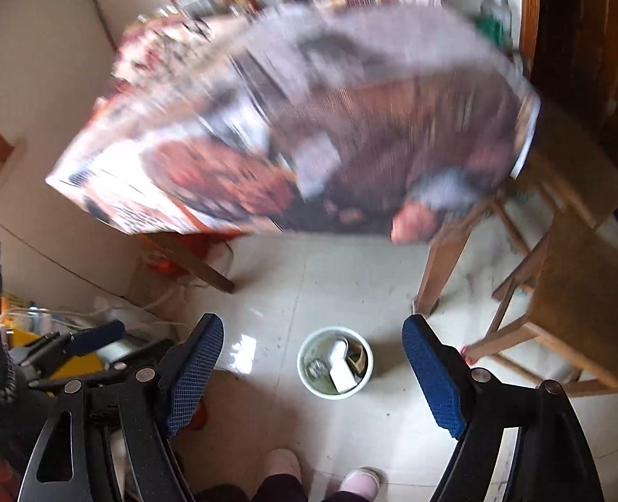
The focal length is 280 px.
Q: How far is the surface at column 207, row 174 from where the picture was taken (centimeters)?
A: Estimated at 28.9 cm.
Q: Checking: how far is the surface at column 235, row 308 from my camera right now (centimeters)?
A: 93.7 cm.
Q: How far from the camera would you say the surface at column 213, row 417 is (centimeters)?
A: Looks like 77.6 cm.
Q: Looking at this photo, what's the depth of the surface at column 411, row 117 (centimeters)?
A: Roughly 17.1 cm.
